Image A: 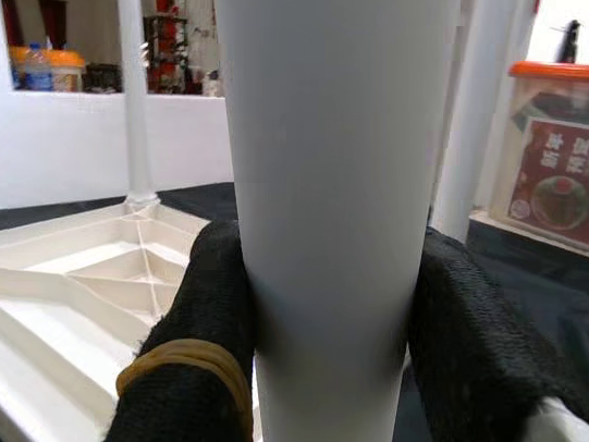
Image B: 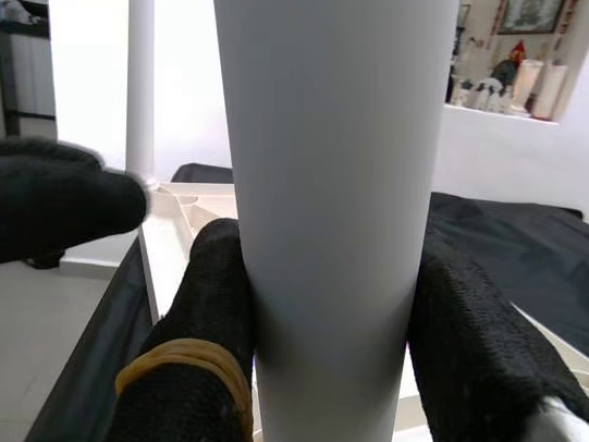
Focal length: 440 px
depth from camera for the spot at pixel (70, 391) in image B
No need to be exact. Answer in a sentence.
The spot at pixel (70, 391) in image B is at a depth of 28cm.
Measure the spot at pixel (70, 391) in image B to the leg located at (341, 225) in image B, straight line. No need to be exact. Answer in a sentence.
Going straight from the spot at pixel (70, 391) in image B to the leg located at (341, 225) in image B covers 29cm.
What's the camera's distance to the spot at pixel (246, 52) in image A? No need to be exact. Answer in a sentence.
The camera sees the spot at pixel (246, 52) in image A at a depth of 6cm.
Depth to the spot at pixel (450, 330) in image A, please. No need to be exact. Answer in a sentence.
Relative to the camera, the spot at pixel (450, 330) in image A sits at a depth of 7cm.
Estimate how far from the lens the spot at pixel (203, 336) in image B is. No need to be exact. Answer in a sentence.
The spot at pixel (203, 336) in image B sits 6cm from the camera.
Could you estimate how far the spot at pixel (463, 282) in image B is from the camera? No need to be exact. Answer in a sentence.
The depth at the spot at pixel (463, 282) in image B is 7cm.
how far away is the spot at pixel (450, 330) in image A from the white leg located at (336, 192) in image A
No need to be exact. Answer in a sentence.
A string stretched from the white leg located at (336, 192) in image A to the spot at pixel (450, 330) in image A would measure 3cm.
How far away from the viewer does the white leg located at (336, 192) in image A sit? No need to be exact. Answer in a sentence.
The picture puts the white leg located at (336, 192) in image A at a depth of 6cm.
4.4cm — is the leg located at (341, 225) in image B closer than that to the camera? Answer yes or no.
No.
